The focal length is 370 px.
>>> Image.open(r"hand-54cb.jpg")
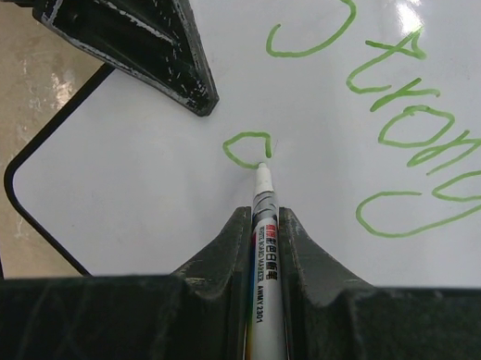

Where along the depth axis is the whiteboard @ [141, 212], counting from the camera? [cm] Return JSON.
{"estimate_cm": 22}

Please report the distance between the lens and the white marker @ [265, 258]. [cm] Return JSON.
{"estimate_cm": 11}

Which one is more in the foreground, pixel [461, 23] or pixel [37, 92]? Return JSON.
{"estimate": "pixel [461, 23]"}

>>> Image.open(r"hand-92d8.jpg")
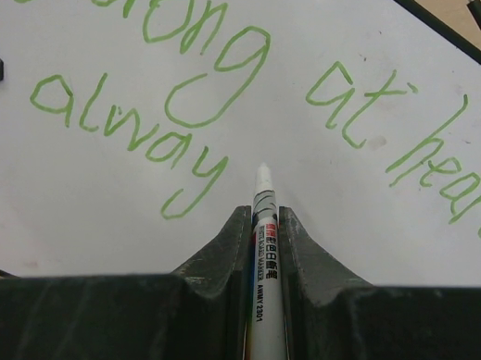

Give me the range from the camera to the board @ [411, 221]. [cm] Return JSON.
{"estimate_cm": 22}

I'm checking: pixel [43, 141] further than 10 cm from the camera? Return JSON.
{"estimate": true}

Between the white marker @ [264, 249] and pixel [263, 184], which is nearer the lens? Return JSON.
{"estimate": "white marker @ [264, 249]"}

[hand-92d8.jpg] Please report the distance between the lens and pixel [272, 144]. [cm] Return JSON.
{"estimate_cm": 21}

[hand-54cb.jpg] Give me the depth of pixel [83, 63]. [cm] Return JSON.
{"estimate_cm": 31}

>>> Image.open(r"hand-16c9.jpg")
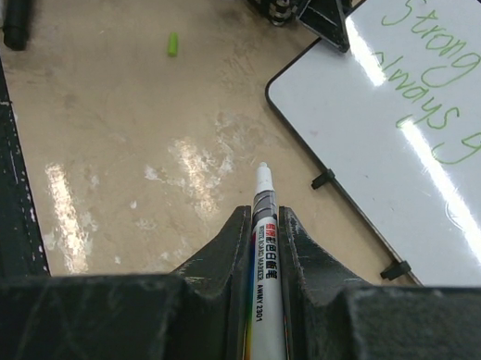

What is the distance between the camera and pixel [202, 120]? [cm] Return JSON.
{"estimate_cm": 54}

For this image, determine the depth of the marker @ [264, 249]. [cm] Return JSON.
{"estimate_cm": 12}

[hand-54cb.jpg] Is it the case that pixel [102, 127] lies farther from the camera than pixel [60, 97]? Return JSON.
{"estimate": false}

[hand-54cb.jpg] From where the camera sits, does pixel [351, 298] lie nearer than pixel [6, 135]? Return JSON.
{"estimate": true}

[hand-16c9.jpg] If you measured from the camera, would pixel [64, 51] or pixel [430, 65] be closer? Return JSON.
{"estimate": "pixel [430, 65]"}

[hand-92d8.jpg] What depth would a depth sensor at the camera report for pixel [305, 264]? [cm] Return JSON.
{"estimate_cm": 9}

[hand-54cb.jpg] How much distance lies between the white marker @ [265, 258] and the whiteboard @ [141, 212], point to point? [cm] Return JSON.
{"estimate_cm": 13}

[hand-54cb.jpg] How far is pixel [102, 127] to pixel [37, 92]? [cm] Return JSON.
{"estimate_cm": 14}

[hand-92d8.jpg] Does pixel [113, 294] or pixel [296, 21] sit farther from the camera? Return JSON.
{"estimate": "pixel [296, 21]"}

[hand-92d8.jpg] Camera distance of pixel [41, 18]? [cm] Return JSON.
{"estimate_cm": 20}

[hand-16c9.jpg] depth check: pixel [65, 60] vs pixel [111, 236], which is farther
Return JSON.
{"estimate": "pixel [65, 60]"}

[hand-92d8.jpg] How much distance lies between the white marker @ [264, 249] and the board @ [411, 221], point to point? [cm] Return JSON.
{"estimate_cm": 14}

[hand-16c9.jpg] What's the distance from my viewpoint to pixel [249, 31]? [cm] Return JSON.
{"estimate_cm": 62}

